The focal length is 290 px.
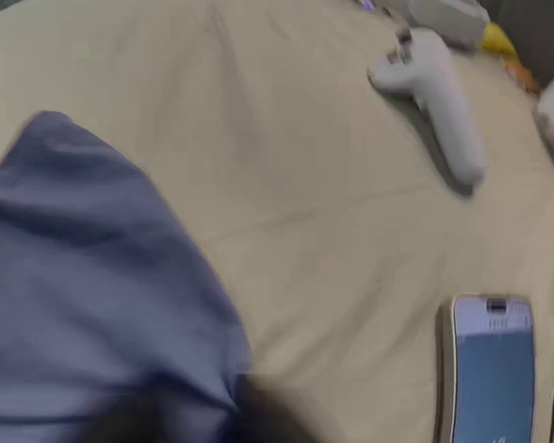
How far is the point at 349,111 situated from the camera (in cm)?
19.1

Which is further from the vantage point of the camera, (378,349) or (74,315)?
(378,349)

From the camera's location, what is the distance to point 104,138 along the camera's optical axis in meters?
0.152

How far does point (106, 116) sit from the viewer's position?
0.162 meters

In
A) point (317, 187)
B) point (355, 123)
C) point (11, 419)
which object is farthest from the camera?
point (355, 123)

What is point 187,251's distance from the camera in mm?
109

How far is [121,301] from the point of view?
9.6cm

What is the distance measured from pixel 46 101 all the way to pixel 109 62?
0.063 metres

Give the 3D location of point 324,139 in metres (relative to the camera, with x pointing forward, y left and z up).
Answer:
(0.173, -0.030, 0.049)

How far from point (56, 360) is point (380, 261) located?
15.0 centimetres

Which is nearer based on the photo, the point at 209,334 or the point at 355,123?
the point at 209,334

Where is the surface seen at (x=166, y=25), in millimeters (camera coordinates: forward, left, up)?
(235, 95, 198)

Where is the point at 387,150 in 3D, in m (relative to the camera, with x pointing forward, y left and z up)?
(0.178, -0.071, 0.045)

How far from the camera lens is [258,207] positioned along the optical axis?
0.142 m

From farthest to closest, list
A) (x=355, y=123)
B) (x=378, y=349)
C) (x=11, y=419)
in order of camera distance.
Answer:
(x=355, y=123), (x=378, y=349), (x=11, y=419)

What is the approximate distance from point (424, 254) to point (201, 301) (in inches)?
4.60

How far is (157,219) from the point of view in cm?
11.1

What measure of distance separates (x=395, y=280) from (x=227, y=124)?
0.126 meters

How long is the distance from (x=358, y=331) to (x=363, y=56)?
0.232 metres

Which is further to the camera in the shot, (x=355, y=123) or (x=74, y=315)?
(x=355, y=123)

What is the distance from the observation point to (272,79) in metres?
0.197

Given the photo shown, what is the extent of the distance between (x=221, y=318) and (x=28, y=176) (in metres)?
0.122

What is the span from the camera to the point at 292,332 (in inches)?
4.60
